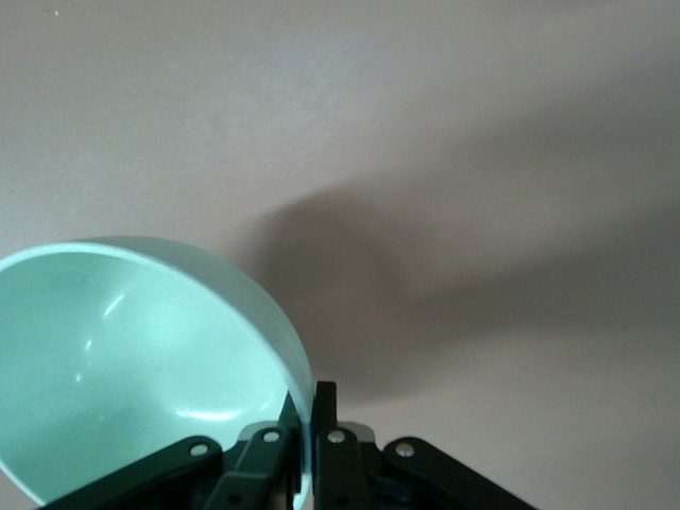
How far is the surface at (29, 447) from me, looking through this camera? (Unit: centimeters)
15.4 cm
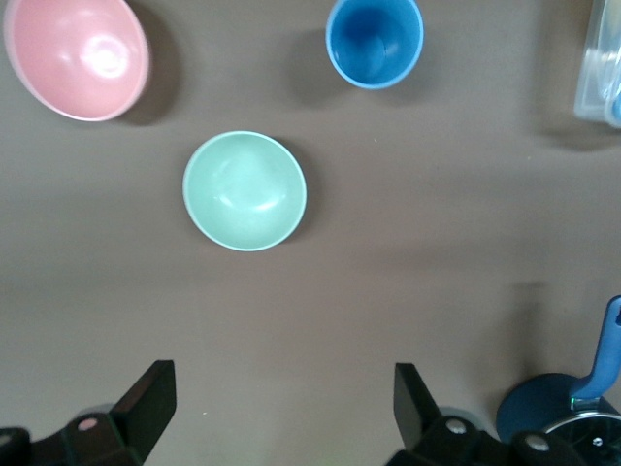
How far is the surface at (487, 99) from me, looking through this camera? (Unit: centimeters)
43.2 cm
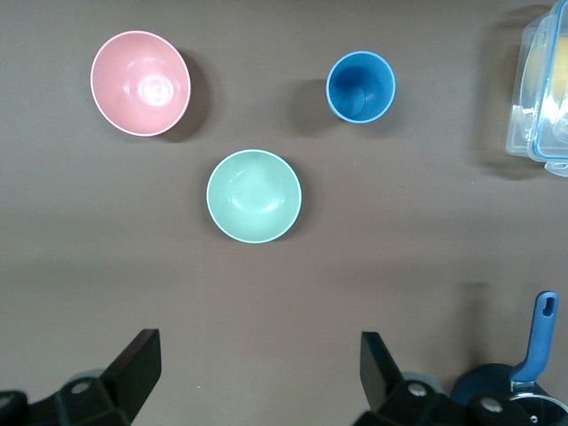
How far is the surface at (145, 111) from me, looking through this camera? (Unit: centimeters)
50.5 cm
